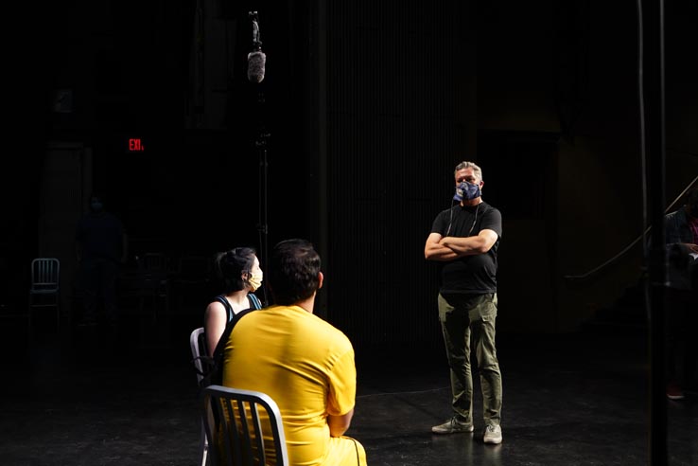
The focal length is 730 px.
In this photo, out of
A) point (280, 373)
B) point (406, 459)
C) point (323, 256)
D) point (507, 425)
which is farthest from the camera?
point (323, 256)

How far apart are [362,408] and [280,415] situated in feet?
10.4

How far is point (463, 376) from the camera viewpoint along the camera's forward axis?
4.29 meters

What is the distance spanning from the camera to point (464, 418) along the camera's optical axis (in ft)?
14.5

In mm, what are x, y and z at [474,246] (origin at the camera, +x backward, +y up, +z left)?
(-4125, -78, -713)

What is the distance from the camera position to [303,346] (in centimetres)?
211

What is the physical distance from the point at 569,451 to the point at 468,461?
632 millimetres

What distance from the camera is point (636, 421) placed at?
15.5 feet

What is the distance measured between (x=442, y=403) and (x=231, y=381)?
3353 mm

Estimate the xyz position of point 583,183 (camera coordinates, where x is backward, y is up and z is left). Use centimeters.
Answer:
(-966, 66, -312)

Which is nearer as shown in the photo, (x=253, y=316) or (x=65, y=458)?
(x=253, y=316)

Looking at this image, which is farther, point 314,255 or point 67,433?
point 67,433

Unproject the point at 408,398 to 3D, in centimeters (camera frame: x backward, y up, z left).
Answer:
(-544, -124, -44)

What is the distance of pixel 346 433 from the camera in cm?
455

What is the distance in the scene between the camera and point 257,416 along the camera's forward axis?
6.59ft

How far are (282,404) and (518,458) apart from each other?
7.36 feet

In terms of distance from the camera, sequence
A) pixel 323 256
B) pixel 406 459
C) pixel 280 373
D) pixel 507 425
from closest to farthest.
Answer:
pixel 280 373 < pixel 406 459 < pixel 507 425 < pixel 323 256

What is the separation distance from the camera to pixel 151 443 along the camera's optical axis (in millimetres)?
4273

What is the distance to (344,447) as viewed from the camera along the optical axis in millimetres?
2277

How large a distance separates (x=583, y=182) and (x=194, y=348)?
7484 mm

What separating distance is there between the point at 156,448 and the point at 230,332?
2.21 metres

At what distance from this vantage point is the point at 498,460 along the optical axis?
12.8 ft

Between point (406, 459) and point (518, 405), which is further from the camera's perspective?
point (518, 405)
